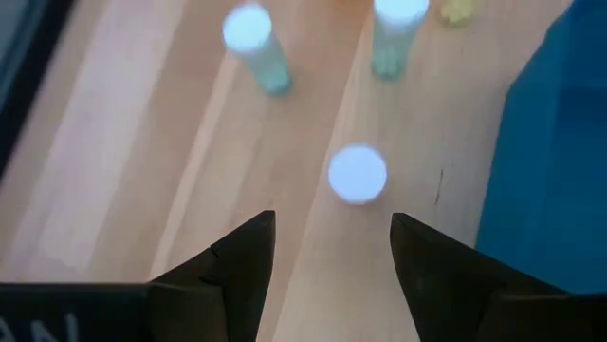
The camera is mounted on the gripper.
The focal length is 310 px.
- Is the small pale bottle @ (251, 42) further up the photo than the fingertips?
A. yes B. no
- A
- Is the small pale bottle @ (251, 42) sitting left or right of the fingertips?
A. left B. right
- A
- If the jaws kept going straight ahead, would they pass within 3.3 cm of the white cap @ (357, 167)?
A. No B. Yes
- B
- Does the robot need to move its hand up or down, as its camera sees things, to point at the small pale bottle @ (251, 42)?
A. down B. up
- B
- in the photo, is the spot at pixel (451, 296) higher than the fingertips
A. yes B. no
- B
